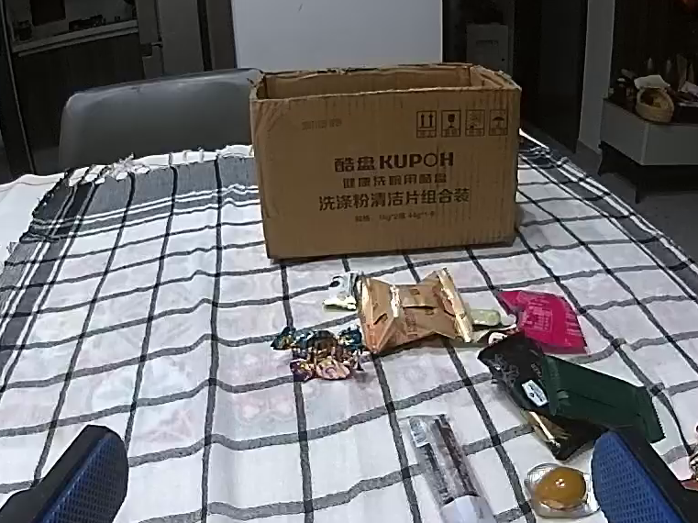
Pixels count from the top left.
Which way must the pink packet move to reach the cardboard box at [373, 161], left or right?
Left
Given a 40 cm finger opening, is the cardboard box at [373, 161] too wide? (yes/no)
No
